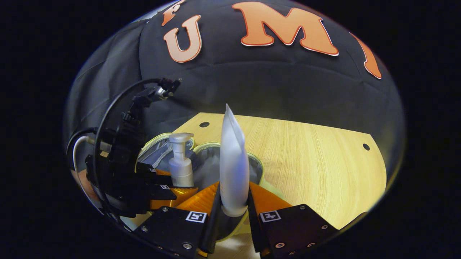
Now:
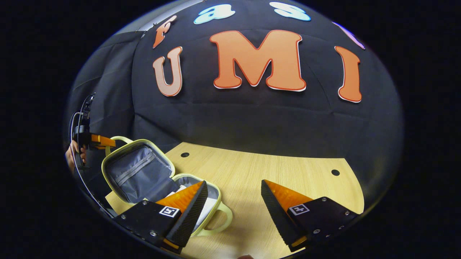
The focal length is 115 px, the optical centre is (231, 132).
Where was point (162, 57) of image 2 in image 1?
[176, 28]
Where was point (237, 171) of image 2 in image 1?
[270, 139]
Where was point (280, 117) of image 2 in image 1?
[315, 79]
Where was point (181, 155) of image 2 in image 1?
[200, 125]
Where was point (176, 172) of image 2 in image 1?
[197, 144]
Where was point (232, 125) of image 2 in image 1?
[262, 87]
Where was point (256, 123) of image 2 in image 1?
[290, 85]
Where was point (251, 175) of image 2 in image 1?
[288, 143]
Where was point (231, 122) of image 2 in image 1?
[261, 83]
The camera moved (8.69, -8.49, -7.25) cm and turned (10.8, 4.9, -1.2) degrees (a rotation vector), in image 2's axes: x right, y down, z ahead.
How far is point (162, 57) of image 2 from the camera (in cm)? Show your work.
Same point in image 1: (176, 28)
Lens distortion: too large to triangulate
Depth ≈ 42.2 cm
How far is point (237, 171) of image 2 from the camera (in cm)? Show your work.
Same point in image 1: (270, 139)
Lens distortion: too large to triangulate
Depth ≈ 49.3 cm
